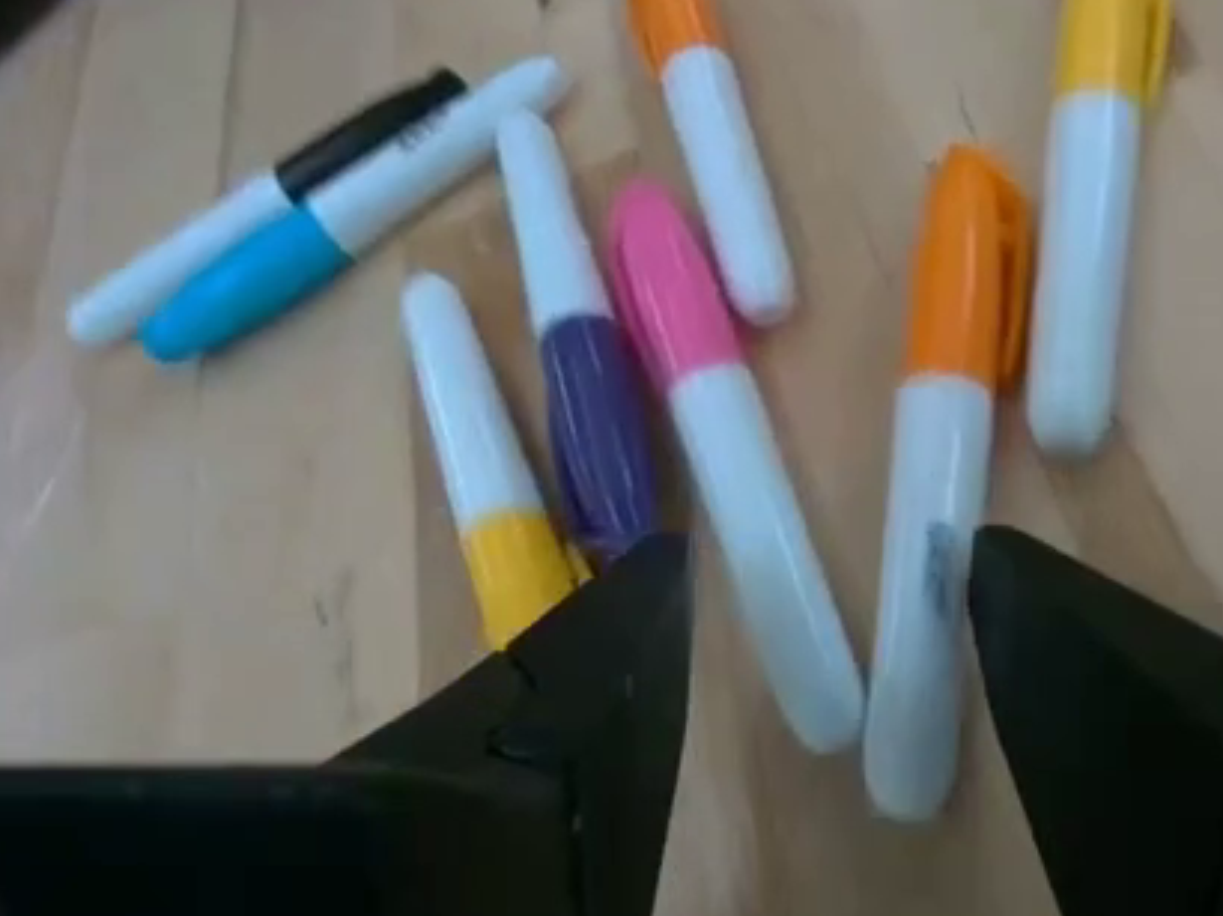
Ignore everything else; how wide is the pink-capped marker at (675, 314)? Answer in centimetres. Roughly is fine.
=> 1 cm
Work out how far the orange-capped marker at (973, 240) is from the yellow-capped marker at (1114, 22).
(A) 43 cm
(B) 9 cm
(C) 20 cm
(D) 4 cm
=> D
I want to know how far the pink-capped marker at (675, 314) is from the camera.
(A) 24 cm
(B) 8 cm
(C) 14 cm
(D) 5 cm
=> C
Could you estimate how far the yellow-capped marker at (1114, 22) is from the camera?
(A) 26 cm
(B) 7 cm
(C) 14 cm
=> C
